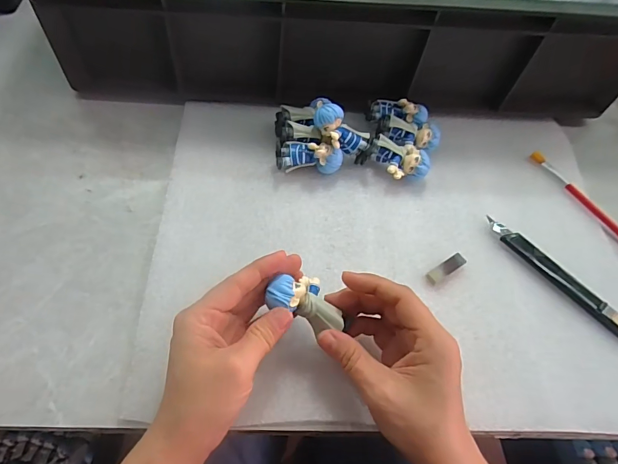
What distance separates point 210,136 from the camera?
0.40m

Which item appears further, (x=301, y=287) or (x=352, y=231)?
(x=352, y=231)

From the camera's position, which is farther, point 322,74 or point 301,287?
point 322,74

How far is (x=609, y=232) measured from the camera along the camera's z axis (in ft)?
1.30

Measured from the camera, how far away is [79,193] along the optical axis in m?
0.35

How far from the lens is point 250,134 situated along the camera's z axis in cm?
41.2

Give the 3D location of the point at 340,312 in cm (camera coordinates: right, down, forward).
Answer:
(2.1, 5.6, 27.9)

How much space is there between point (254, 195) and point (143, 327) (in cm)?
15.1

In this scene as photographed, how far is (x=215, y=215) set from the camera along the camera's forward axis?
351mm

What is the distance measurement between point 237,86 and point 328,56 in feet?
0.33

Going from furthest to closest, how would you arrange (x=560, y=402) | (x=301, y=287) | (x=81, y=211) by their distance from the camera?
(x=81, y=211)
(x=560, y=402)
(x=301, y=287)

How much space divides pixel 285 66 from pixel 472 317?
0.30 metres

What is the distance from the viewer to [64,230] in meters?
0.33

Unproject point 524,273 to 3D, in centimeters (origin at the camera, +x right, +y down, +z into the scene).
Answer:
(18.3, 3.5, 35.7)

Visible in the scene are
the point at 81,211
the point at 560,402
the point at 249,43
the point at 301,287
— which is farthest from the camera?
the point at 249,43

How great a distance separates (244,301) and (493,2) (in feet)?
1.08

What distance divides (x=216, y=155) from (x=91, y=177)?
0.12 m

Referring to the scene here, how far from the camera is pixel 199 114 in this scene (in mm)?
415

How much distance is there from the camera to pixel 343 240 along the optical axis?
0.36 metres

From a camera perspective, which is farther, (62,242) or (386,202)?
(386,202)

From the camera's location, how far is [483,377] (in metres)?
0.31

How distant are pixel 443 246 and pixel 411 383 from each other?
0.514 ft

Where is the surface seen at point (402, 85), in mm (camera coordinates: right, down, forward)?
(94, -149, 415)
